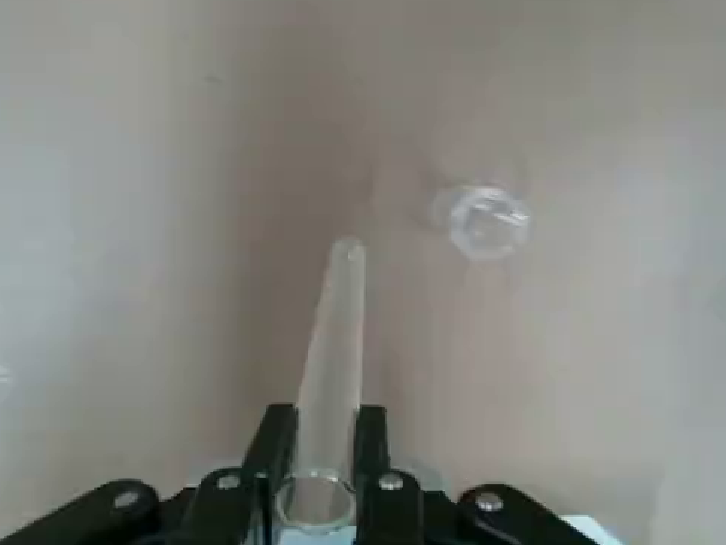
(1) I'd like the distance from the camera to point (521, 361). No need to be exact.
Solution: 49 centimeters
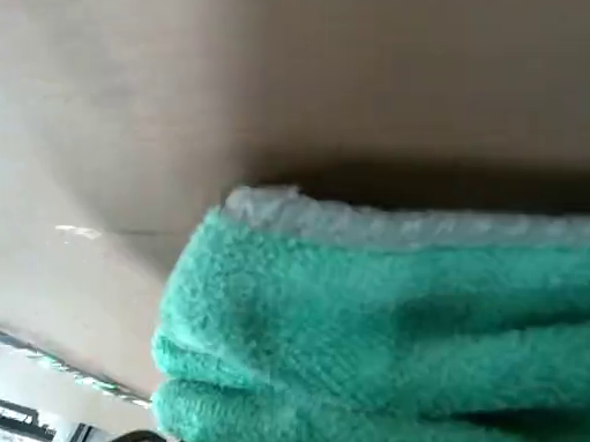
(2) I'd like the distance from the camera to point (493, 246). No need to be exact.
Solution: 7 centimeters
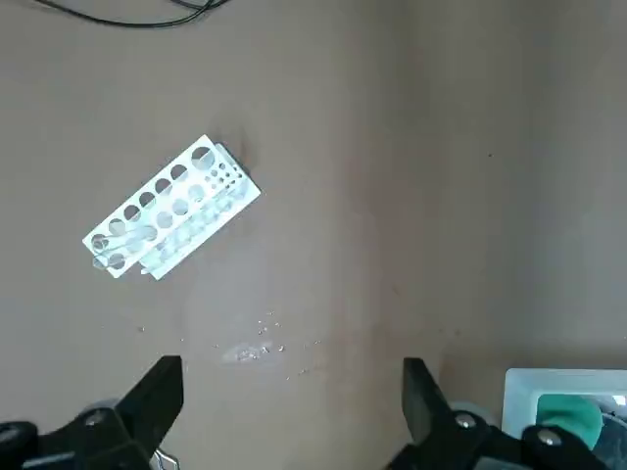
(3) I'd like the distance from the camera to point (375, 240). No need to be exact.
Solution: 61 centimeters
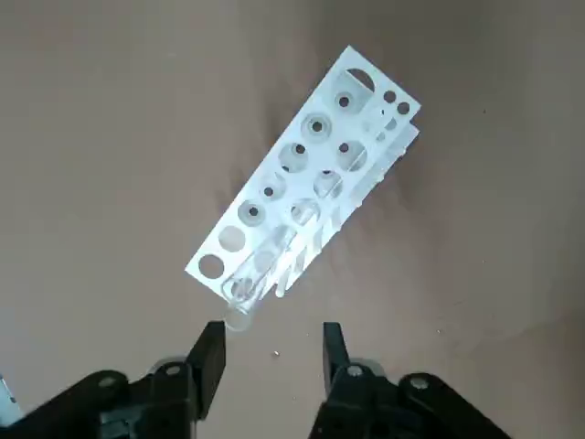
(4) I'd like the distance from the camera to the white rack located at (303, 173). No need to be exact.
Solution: 28 centimeters
